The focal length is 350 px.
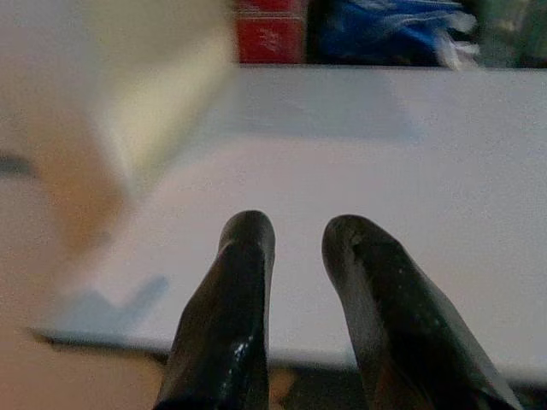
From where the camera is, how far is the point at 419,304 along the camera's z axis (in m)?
0.061

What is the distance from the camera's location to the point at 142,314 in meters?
0.222

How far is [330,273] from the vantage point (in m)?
0.099

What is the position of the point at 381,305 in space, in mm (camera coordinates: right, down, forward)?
(19, 19, 62)

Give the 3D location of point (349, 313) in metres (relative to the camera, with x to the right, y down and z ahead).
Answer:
(0.018, 0.026, 0.080)

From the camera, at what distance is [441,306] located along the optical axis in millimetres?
61

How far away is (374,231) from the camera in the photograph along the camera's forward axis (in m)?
0.081

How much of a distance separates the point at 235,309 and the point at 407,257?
37mm

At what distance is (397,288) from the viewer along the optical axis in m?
0.064

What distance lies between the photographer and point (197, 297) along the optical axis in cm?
6.5

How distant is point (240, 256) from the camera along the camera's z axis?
0.230 feet

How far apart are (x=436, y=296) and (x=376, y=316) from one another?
12mm

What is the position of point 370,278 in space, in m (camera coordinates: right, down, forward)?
(0.019, 0.015, 0.067)

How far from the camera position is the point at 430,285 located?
0.216ft
